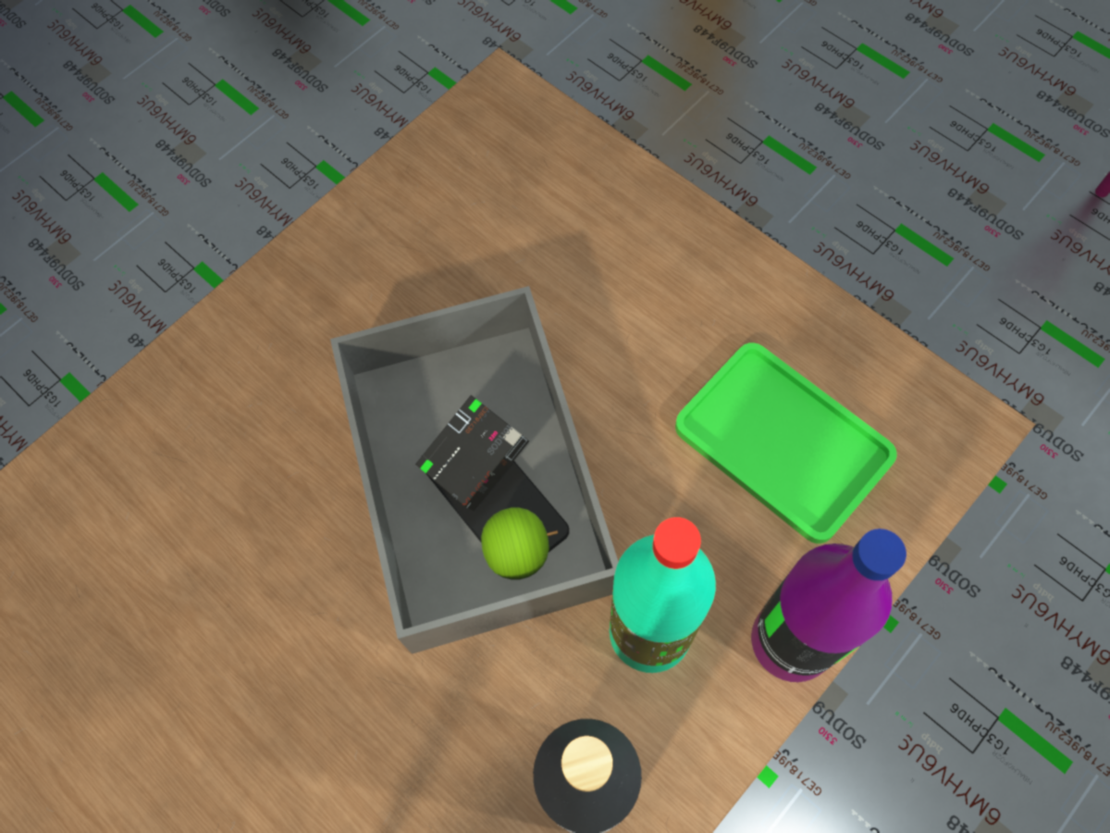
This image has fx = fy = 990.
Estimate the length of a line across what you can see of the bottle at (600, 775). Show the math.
True size ≈ 7.4 cm
Opposite edges: (533, 775), (641, 775)
Apparent size = 641 − 533 = 108 px
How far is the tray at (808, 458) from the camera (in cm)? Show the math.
True size ≈ 18.7 cm
Opposite edges: (710, 379), (861, 501)
Apparent size = √((861 − 710)² + (501 − 379)²) = 194 px
Depth = focal length × true size ÷ apparent size = 990 × 18.7 ÷ 194 = 95.4 cm
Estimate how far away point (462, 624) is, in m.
0.867
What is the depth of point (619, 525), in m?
0.958
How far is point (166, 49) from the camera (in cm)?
238.6
